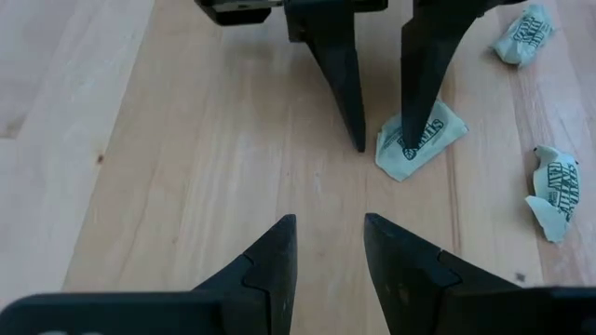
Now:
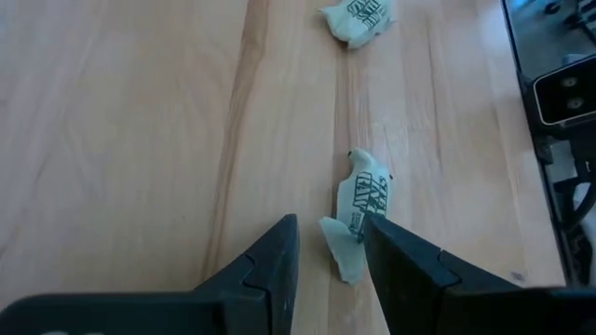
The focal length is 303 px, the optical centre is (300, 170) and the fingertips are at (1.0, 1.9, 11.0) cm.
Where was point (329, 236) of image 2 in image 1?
[535, 209]
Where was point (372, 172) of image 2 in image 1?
[560, 161]
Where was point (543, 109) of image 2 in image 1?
out of view
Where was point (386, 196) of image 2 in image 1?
[577, 178]
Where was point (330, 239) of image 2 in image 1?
[535, 211]
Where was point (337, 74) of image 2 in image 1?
[512, 91]
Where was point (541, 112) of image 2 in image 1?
out of view
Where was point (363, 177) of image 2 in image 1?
[554, 166]
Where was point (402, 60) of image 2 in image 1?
[571, 61]
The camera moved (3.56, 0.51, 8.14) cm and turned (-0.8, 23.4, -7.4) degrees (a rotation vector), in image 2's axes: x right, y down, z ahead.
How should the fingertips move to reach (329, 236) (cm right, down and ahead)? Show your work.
Match in image 1: (535, 209)
Lens distortion: too large to triangulate
Estimated depth: about 10.6 cm
Right of the camera = (x - centre x) * depth / focal length = (329 - 300) * 10.6 / 303 = 1.0 cm
Down from the camera = (y - centre y) * depth / focal length = (236 - 170) * 10.6 / 303 = 2.3 cm
From the fingertips = (right, down, depth) - fingertips = (1.0, 2.3, 10.6) - (1.0, 1.9, 11.0) = (0.0, 0.4, -0.4) cm
Between the fingers? yes
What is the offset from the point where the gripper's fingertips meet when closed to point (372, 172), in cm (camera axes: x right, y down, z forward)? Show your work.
Match in image 1: (560, 161)
Lens distortion: small, but there's too little parallax to triangulate reliably
Estimated depth: about 12.5 cm
Right of the camera = (x - centre x) * depth / focal length = (372 - 300) * 12.5 / 303 = 3.0 cm
Down from the camera = (y - centre y) * depth / focal length = (172 - 170) * 12.5 / 303 = 0.1 cm
From the fingertips = (right, down, depth) - fingertips = (3.0, 0.1, 12.5) - (1.0, 1.9, 11.0) = (2.0, -1.8, 1.5) cm
Between the fingers? no
